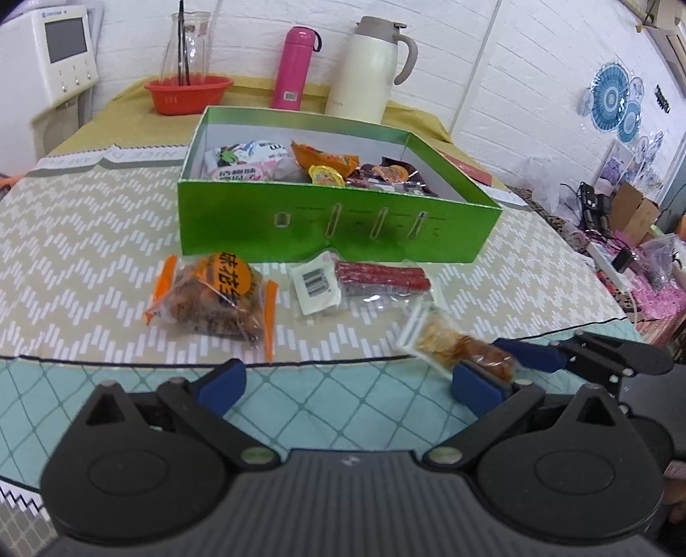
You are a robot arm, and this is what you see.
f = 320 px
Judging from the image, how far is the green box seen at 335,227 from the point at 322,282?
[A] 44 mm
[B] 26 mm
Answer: [A] 44 mm
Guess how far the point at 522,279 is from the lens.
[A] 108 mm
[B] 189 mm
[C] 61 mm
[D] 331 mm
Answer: [D] 331 mm
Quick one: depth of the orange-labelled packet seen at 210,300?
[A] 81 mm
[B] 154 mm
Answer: [B] 154 mm
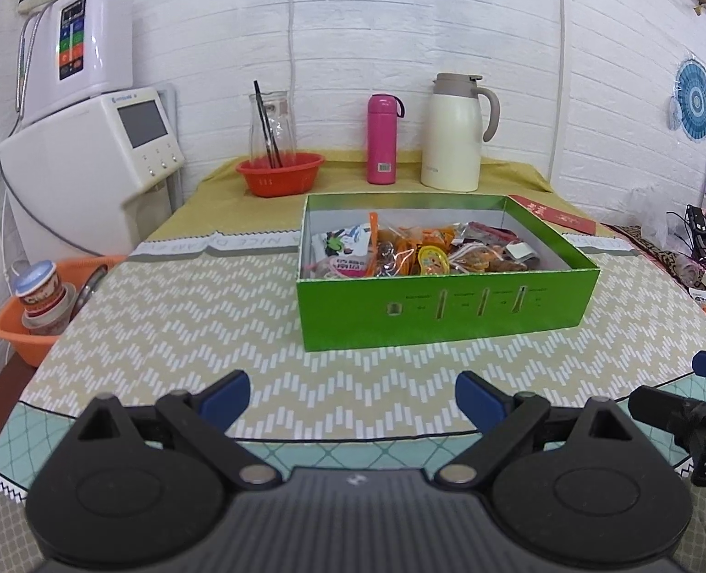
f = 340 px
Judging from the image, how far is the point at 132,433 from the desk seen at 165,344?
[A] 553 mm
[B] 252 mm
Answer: [B] 252 mm
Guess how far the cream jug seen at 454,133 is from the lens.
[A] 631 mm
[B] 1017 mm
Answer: [A] 631 mm
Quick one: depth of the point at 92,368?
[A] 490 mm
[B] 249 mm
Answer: [B] 249 mm
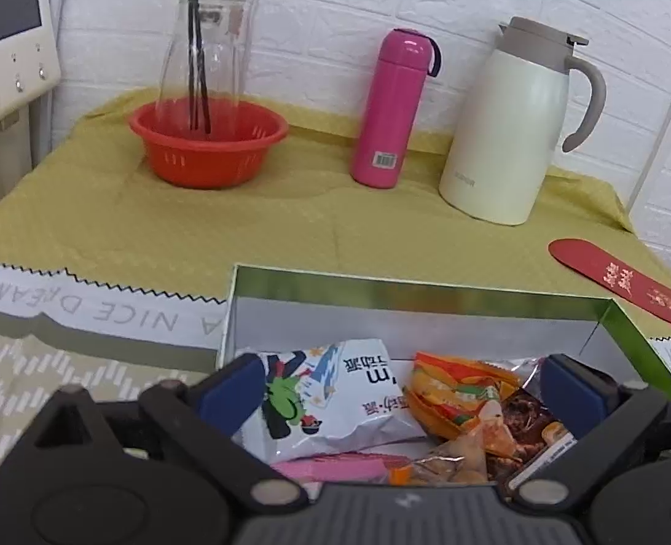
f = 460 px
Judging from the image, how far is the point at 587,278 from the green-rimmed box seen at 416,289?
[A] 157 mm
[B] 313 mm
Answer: [B] 313 mm
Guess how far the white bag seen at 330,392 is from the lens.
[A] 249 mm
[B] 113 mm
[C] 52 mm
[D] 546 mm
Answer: [A] 249 mm
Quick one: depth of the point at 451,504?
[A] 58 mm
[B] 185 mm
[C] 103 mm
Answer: [A] 58 mm
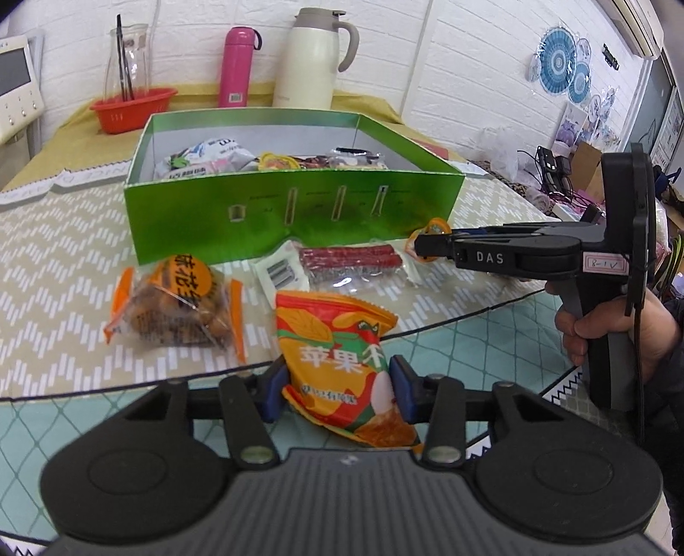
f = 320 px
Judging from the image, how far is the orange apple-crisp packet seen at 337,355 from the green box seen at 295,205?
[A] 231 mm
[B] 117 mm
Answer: [B] 117 mm
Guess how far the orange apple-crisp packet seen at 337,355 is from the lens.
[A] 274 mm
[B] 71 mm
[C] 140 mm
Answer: [C] 140 mm
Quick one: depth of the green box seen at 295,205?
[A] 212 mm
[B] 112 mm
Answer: [A] 212 mm
